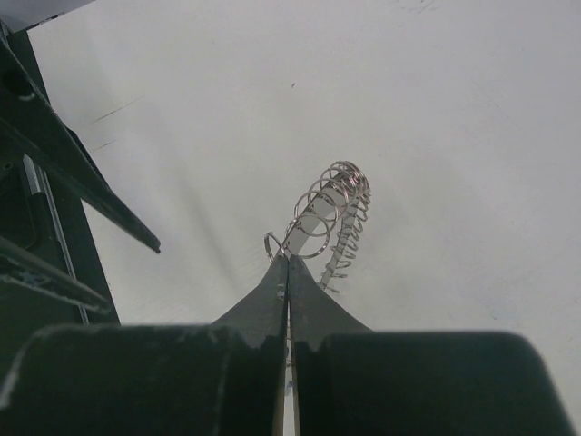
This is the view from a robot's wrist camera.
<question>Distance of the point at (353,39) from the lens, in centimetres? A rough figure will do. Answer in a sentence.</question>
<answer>The point at (353,39) sits about 43 cm away.</answer>
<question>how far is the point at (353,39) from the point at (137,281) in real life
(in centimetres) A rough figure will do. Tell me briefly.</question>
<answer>Around 37 cm.</answer>
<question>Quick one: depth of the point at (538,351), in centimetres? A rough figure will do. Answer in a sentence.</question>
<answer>It's 29 cm away.</answer>
